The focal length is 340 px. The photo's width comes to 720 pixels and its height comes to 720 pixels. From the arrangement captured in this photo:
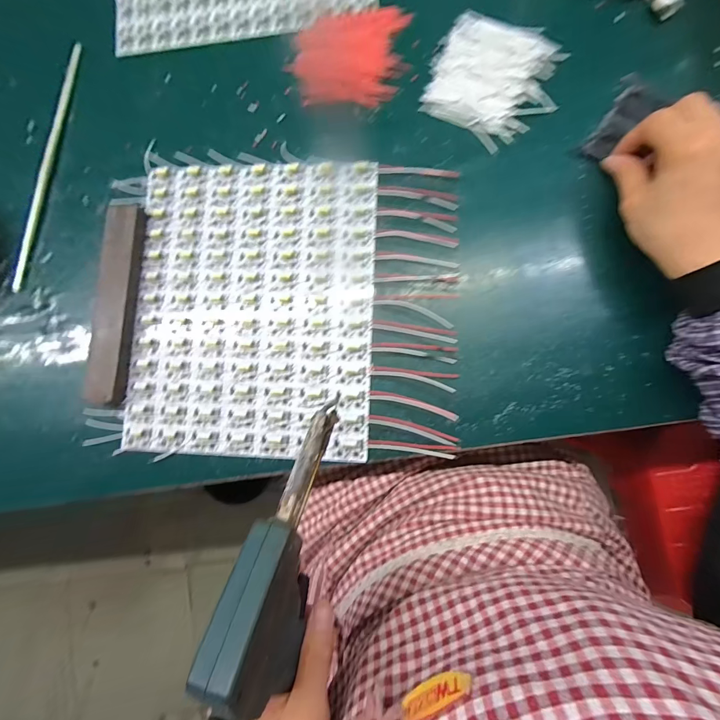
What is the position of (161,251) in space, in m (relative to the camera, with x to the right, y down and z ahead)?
(-0.205, -0.112, 0.351)

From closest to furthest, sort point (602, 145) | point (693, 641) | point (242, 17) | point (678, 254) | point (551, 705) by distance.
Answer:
point (551, 705)
point (693, 641)
point (678, 254)
point (602, 145)
point (242, 17)

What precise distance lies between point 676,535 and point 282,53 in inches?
31.72

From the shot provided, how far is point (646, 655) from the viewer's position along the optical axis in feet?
0.53

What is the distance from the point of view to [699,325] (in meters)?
0.26

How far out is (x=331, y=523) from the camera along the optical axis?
37.4 cm

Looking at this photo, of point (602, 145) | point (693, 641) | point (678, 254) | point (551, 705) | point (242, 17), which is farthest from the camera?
point (242, 17)

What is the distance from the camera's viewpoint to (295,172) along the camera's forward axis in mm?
346

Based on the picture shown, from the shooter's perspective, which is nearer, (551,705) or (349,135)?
(551,705)

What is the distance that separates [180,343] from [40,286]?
0.585 ft

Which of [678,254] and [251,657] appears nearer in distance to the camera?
[251,657]

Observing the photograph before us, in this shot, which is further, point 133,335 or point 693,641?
point 133,335

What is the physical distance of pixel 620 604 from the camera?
0.20 meters

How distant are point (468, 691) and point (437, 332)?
0.24 meters

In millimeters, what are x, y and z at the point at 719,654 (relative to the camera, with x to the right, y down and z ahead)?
(177, 144, 167)

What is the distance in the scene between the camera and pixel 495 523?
31.8 centimetres

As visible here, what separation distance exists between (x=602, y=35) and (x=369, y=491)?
511 mm

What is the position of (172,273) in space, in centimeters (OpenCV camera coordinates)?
(-19.2, -8.9, 34.8)

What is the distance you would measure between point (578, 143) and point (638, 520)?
0.54 m

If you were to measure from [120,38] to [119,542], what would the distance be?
1.47m

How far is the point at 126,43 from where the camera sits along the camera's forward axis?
377mm

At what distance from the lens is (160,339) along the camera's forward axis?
1.129ft

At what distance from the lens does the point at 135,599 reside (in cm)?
128.5
